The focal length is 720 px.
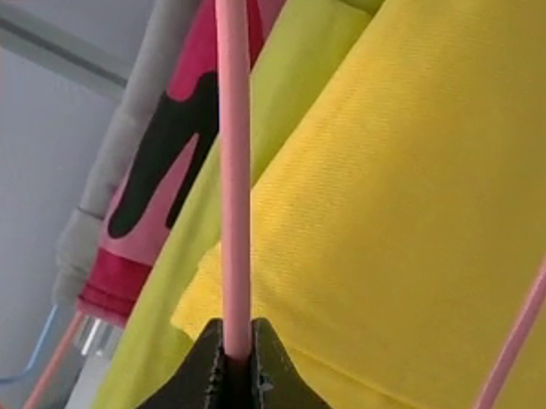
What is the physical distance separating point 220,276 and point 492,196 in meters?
0.093

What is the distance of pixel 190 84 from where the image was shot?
0.327 m

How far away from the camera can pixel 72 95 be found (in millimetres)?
815

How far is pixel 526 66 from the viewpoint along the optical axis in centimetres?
22.7

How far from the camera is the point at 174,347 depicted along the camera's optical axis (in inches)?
10.30

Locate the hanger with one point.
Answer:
(232, 152)

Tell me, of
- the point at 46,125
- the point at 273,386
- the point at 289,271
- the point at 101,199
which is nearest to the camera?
the point at 273,386

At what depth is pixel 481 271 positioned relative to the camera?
0.810ft

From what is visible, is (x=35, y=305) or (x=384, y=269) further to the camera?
(x=35, y=305)

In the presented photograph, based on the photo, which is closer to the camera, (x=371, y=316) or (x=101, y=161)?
(x=371, y=316)

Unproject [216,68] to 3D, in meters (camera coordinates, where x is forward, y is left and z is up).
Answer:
(0.327, 0.026, 0.062)

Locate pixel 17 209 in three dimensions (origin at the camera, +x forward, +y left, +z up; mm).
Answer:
(820, 296, -5)

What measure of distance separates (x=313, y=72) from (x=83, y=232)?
17.5cm

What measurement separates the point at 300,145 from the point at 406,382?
0.091m

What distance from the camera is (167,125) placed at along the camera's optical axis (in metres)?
0.329

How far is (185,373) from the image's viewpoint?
0.107m

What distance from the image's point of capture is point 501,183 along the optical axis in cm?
23.7

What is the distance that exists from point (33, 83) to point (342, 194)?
0.641m
